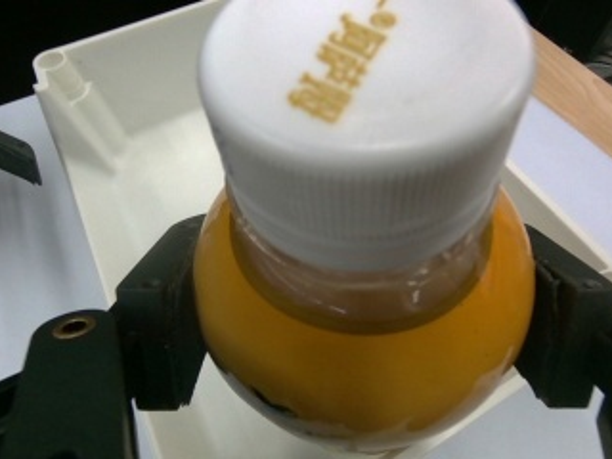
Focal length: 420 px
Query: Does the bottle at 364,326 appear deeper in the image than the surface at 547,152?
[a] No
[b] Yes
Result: [a] No
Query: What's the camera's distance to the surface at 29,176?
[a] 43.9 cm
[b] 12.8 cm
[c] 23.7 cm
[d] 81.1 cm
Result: [c] 23.7 cm
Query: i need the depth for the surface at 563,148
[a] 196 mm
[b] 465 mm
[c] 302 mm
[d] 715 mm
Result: [c] 302 mm
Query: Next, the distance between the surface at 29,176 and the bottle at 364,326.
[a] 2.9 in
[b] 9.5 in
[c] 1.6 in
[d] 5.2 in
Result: [b] 9.5 in
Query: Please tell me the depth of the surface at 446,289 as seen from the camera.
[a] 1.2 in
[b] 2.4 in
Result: [b] 2.4 in
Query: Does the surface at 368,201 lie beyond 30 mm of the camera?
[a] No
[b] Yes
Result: [b] Yes
